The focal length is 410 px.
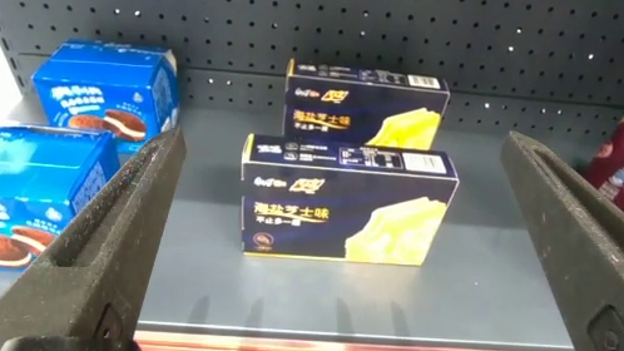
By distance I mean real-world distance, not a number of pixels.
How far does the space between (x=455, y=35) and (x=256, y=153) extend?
33.2 cm

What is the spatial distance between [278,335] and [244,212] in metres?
0.095

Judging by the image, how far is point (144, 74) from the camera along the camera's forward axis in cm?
39.5

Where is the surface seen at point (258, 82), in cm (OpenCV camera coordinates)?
(-6.8, -11.9, 51.9)

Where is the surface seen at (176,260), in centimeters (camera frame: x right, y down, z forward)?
(-11.3, 7.1, 34.2)

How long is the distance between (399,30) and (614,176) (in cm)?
28.6

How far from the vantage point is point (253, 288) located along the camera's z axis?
33.0 cm

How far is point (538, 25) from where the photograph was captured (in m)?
0.486

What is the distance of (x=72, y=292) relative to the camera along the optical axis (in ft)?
0.230

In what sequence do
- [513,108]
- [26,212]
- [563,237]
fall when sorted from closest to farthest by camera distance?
[563,237]
[26,212]
[513,108]

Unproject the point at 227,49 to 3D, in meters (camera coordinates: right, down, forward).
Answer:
(-0.105, -0.157, 0.505)

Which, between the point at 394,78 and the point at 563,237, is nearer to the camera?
the point at 563,237

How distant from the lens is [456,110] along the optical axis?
551 mm

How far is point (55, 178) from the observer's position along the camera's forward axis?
27.8 cm

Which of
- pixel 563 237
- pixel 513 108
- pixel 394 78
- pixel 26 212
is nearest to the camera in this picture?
pixel 563 237

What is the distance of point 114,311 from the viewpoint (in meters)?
0.079

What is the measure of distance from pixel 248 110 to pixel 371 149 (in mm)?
252

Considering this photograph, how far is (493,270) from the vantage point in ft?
1.215

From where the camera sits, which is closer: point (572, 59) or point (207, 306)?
point (207, 306)

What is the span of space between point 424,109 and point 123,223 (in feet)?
1.187

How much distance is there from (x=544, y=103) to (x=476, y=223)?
252mm

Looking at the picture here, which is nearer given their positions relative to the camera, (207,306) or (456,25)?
(207,306)

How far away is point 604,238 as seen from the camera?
8.5 cm
